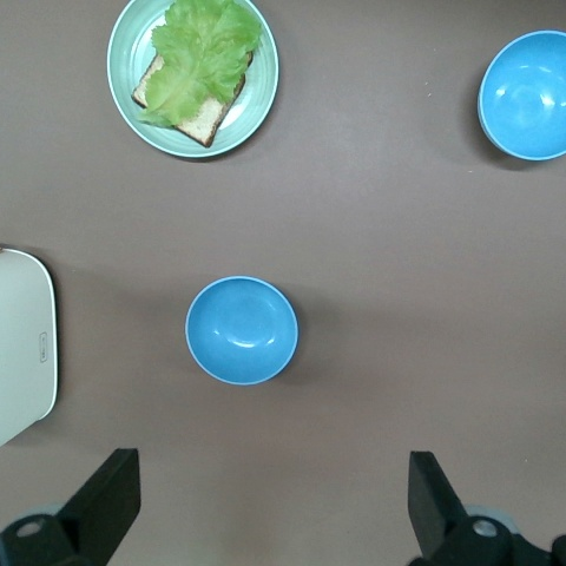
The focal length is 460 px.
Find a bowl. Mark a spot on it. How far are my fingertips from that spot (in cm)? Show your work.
Where the fingertips would meet: at (276, 460), depth ≈ 16.4 cm
Bowl: at (541, 94), depth ≈ 52.7 cm
Ahead = object depth - fingertip depth = 52.7 - 16.4 = 36.3 cm
Right of the fingertips ≈ 28.5 cm
Down from the fingertips ≈ -28.7 cm
Straight-line distance = sqrt(ahead^2 + right^2 + down^2) = sqrt(36.3^2 + 28.5^2 + (-28.7)^2) = 54.3 cm
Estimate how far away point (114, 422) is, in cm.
62.9
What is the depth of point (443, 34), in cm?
52.6
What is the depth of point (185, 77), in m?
0.51
